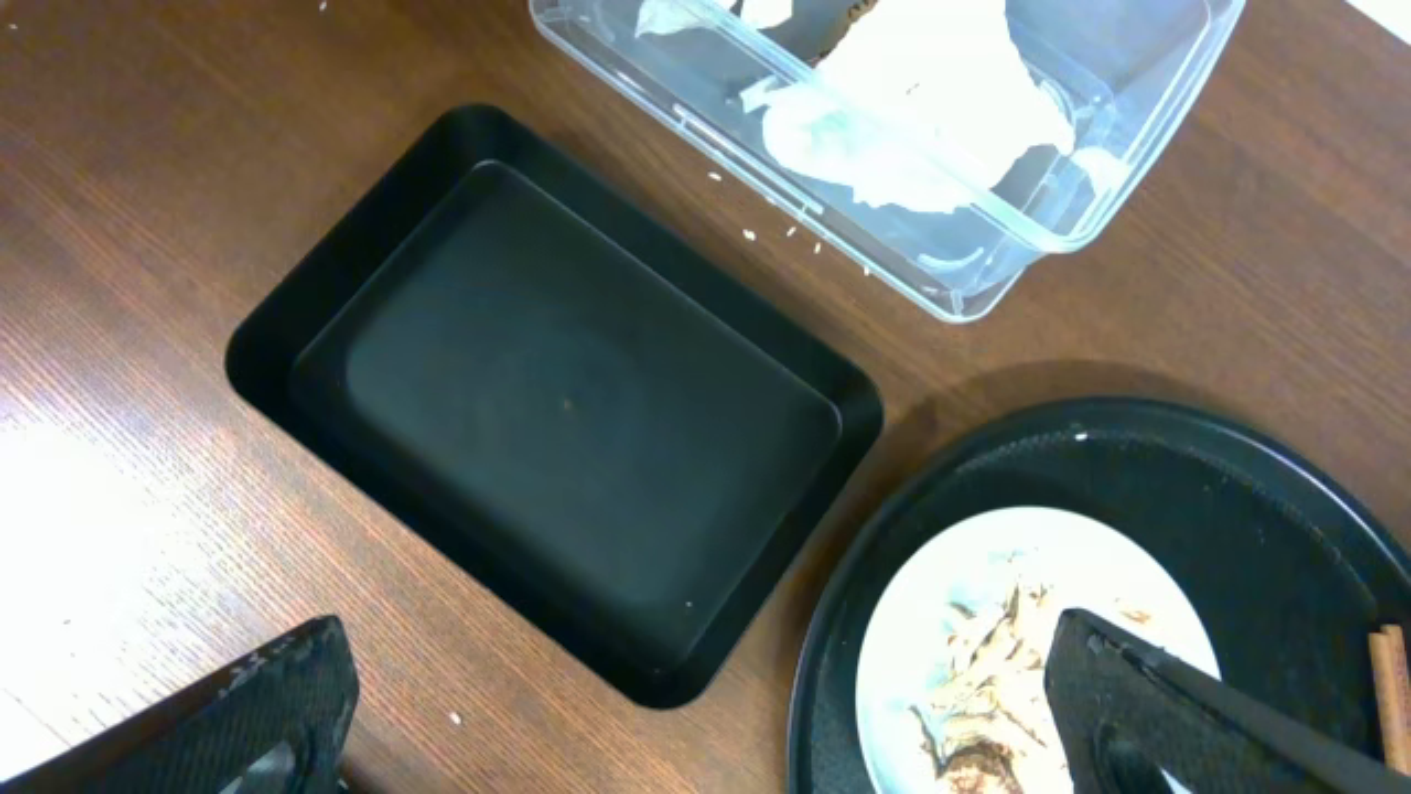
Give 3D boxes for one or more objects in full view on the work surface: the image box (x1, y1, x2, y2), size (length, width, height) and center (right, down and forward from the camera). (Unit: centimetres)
1. black rectangular tray: [227, 106, 882, 708], [27.9, 19.7, 2.7], [-7.0, -0.2, 36.4] cm

